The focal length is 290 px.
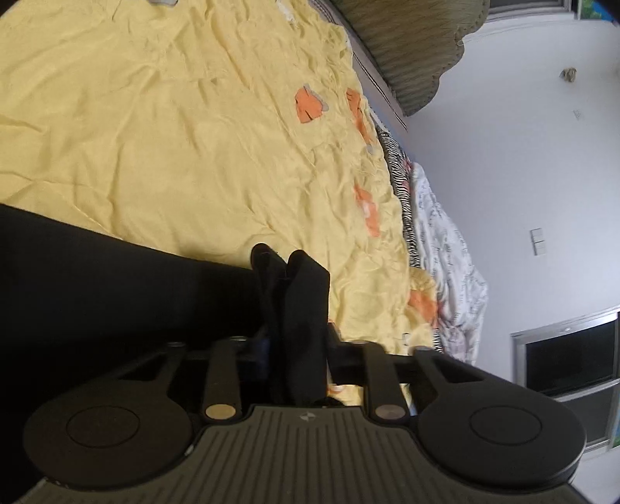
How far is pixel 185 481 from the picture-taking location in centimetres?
3.9

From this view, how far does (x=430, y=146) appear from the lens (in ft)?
6.083

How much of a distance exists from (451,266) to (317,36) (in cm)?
79.1

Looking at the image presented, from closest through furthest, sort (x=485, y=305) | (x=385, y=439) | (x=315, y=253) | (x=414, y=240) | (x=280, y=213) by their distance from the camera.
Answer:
(x=385, y=439) → (x=280, y=213) → (x=315, y=253) → (x=414, y=240) → (x=485, y=305)

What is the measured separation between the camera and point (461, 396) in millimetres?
63

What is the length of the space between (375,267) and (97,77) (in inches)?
15.06

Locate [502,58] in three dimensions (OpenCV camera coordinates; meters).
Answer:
(1.271, -1.326, 1.216)

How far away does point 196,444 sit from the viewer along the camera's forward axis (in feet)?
0.166

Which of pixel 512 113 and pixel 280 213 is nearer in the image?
pixel 280 213

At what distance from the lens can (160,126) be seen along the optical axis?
0.486 feet

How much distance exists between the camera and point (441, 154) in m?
1.804

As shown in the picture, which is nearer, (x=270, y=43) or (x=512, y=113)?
(x=270, y=43)

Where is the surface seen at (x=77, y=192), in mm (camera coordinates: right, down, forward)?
(-108, -33, 102)

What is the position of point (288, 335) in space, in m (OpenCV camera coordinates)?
(-0.008, 0.032, 0.122)

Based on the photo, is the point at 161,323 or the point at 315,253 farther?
the point at 315,253

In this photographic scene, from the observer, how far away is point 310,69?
0.378 meters

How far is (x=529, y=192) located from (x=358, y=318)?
1.874 metres

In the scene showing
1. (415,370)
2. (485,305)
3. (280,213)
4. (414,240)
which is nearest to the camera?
(415,370)

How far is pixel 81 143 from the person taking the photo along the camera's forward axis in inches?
4.07

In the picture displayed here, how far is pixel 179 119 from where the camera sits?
0.530 ft

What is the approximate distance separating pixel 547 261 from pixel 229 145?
1.996 meters

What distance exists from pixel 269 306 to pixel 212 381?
5.9 centimetres

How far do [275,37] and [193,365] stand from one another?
40.0 cm
